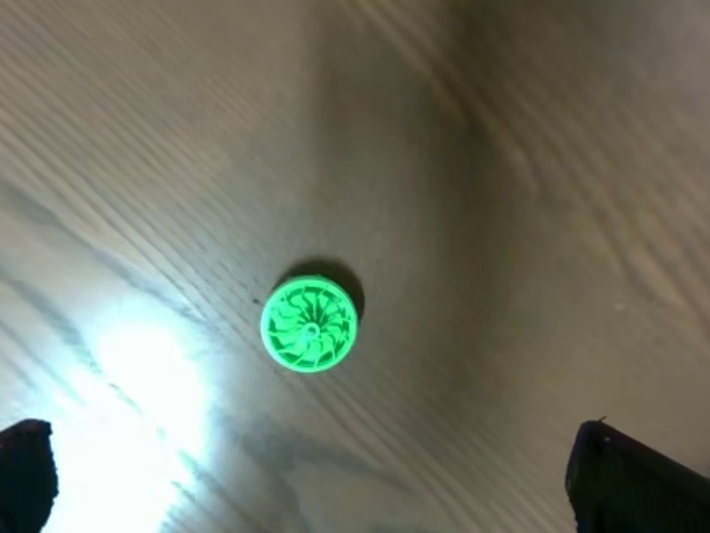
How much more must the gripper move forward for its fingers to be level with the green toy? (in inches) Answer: ~6.6 inches.
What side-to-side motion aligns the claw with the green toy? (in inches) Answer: 0.1 inches to the right.
